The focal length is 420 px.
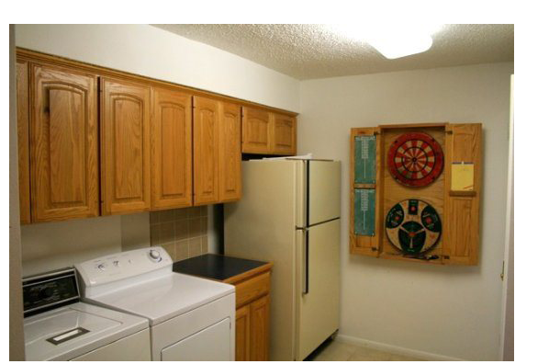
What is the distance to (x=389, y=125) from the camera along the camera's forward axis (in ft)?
10.9

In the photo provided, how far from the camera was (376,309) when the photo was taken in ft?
11.7

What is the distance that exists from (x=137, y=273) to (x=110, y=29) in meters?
1.30

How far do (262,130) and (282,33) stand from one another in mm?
959

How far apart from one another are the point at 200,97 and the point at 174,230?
36.6 inches

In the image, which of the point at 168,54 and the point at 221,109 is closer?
the point at 168,54

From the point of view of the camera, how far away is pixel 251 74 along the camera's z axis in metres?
3.04

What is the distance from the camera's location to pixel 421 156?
3.27 m

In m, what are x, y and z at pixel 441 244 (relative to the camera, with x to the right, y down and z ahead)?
(1.23, 0.48, 3.23)

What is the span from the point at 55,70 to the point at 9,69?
3.70 ft

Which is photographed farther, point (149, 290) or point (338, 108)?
point (338, 108)

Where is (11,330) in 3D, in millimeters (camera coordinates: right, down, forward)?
(-540, 298, 805)

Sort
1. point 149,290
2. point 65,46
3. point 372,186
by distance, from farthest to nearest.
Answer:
point 372,186
point 149,290
point 65,46

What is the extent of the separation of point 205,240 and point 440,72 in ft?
7.28

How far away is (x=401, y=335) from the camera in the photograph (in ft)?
11.4

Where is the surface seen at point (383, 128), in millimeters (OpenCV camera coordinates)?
(821, -427, 3365)

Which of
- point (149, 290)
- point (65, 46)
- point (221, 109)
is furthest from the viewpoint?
point (221, 109)

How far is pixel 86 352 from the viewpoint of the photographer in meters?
1.57

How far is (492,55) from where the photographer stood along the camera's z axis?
291 centimetres

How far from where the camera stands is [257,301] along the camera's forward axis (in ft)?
9.10

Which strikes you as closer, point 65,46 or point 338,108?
point 65,46

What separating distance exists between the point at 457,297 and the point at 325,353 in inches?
45.0

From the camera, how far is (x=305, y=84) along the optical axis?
3759 millimetres
